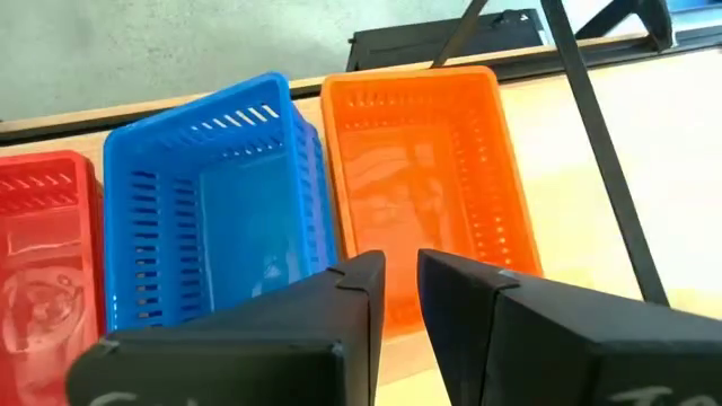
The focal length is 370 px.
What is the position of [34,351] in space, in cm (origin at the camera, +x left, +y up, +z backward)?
(23.2, -10.3, -25.5)

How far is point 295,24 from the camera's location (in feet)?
3.84

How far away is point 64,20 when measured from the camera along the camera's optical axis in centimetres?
100.4

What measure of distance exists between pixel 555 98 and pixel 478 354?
42.6 centimetres

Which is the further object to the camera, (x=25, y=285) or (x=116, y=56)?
(x=116, y=56)

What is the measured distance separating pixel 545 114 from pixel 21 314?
501 millimetres

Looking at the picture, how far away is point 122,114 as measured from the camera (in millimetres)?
299

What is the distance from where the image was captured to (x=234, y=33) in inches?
43.87

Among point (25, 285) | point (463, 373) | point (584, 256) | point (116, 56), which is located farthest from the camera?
point (116, 56)

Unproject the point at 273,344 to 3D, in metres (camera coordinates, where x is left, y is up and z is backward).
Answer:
(0.009, -0.014, -0.037)

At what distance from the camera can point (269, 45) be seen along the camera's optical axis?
3.721 feet

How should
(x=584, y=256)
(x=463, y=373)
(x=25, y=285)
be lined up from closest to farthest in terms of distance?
(x=463, y=373), (x=25, y=285), (x=584, y=256)

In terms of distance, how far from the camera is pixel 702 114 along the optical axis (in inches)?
18.53

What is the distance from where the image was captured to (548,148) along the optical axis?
397 millimetres

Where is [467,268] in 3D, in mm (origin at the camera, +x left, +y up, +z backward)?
(-22, -13, -76)

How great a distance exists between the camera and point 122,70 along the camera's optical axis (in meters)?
1.01

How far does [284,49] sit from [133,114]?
0.94 meters

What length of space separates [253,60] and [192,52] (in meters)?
0.17

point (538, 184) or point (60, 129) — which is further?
point (538, 184)

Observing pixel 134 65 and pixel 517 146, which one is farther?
pixel 134 65

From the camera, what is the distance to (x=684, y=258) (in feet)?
1.35

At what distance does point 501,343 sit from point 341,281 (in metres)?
0.03

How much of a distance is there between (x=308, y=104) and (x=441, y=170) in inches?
5.36
